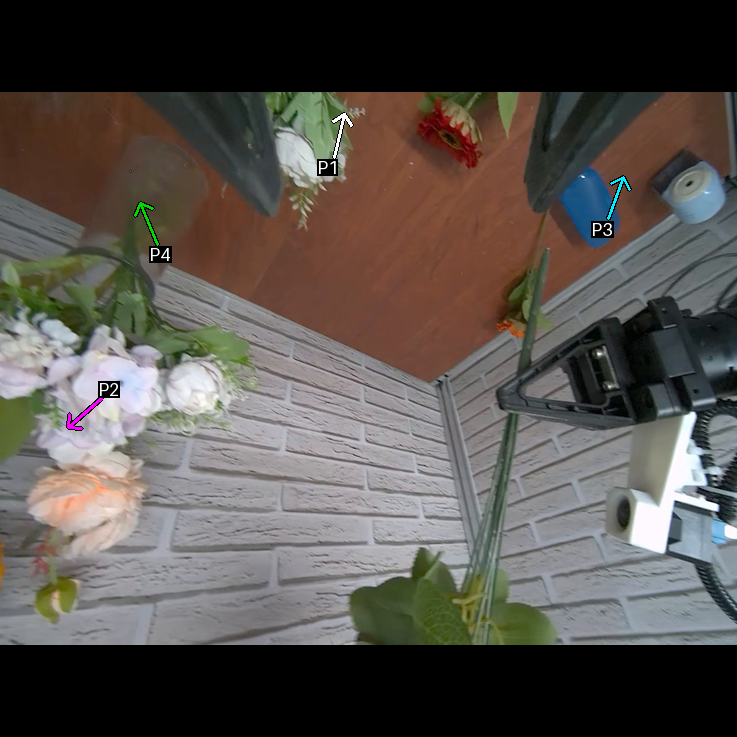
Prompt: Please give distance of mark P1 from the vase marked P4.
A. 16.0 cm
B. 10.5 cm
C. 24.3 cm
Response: C

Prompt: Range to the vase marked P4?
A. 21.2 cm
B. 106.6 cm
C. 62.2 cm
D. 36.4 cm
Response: D

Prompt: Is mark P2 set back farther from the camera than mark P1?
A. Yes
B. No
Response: B

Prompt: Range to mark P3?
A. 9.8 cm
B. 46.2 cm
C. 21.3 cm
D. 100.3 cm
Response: B

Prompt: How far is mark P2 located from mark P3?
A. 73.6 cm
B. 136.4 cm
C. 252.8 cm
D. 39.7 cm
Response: A

